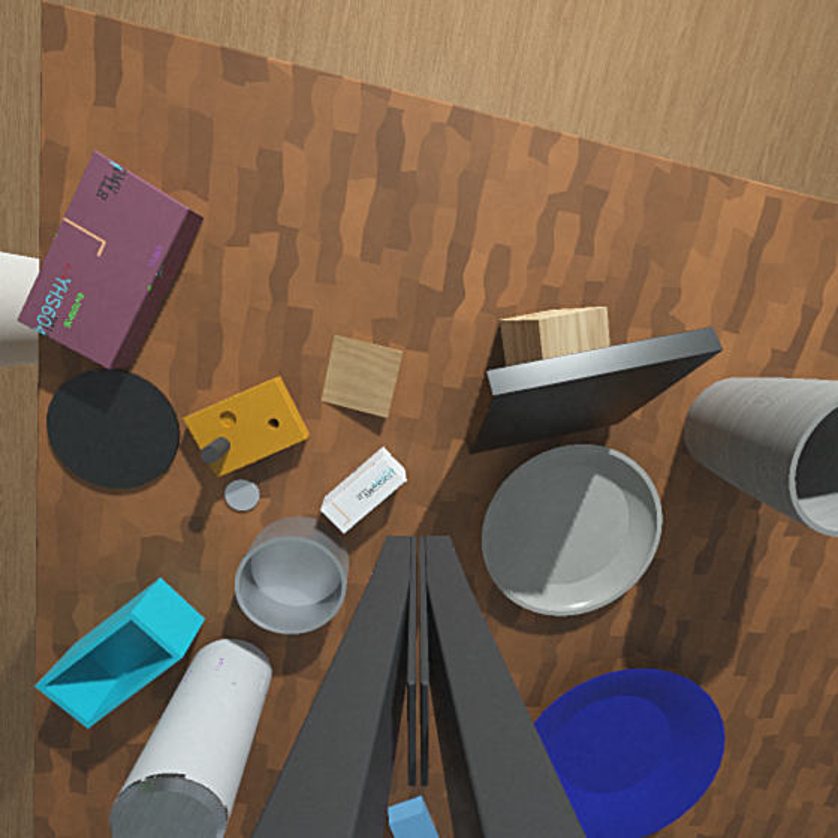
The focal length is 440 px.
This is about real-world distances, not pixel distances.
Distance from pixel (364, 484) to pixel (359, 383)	74 mm
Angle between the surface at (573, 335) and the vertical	90°
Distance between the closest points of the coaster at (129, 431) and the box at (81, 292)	4 mm
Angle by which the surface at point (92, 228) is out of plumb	90°
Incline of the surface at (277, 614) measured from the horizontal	89°
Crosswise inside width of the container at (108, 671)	41 mm
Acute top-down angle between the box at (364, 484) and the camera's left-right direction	41°
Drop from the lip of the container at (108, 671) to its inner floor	38 mm
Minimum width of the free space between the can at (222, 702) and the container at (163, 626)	17 mm
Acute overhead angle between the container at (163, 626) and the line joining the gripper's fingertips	37°
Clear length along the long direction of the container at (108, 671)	84 mm
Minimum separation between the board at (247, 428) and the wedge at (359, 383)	19 mm
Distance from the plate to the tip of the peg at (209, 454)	23 mm
